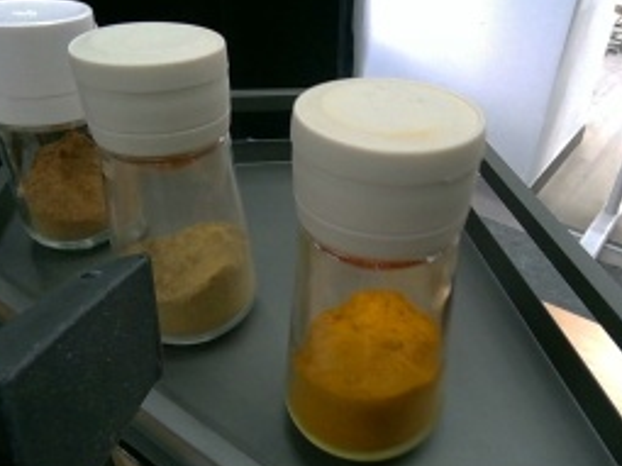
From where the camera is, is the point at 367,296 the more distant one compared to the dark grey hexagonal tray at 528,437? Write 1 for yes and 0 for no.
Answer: 0
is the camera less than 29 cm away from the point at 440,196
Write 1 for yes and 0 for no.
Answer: 1
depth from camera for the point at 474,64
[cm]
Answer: 177.2 cm or so.
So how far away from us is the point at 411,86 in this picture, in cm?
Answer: I'd say 15.7 cm.
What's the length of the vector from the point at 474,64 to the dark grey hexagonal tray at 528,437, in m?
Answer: Around 1.774 m, point to point.
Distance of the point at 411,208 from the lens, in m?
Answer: It's roughly 0.130 m from the lens.
